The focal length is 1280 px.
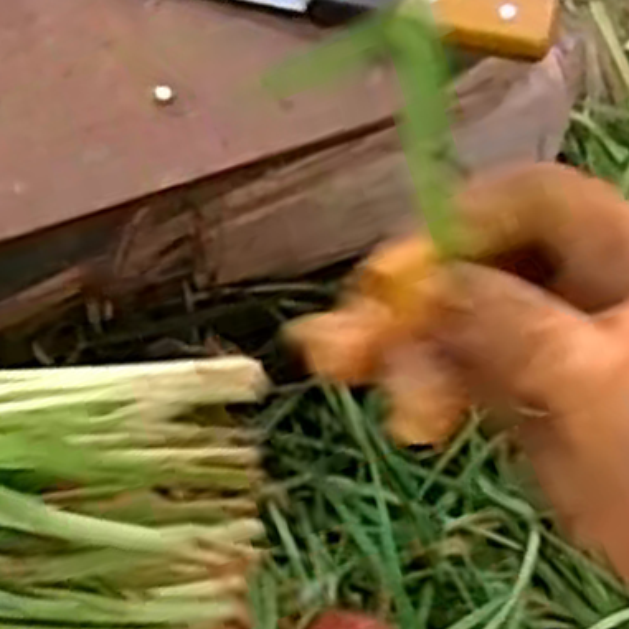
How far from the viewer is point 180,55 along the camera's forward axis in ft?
1.712

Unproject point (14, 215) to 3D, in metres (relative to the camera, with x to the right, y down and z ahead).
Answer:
(-0.120, -0.039, 0.500)

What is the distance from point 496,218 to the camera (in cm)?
33.5

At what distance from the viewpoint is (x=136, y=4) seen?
20.78 inches

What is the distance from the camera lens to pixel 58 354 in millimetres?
672

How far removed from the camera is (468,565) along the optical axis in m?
0.662

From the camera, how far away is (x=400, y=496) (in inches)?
26.23

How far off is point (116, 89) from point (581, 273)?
253mm

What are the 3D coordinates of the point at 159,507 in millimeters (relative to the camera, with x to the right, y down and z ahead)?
(-40, 50, 328)

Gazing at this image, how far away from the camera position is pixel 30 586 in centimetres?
30.6

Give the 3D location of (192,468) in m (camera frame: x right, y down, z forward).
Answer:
(-0.032, 0.040, 0.328)

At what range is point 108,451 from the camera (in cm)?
32.5

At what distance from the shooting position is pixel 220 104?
516 millimetres

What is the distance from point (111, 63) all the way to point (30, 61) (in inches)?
1.33
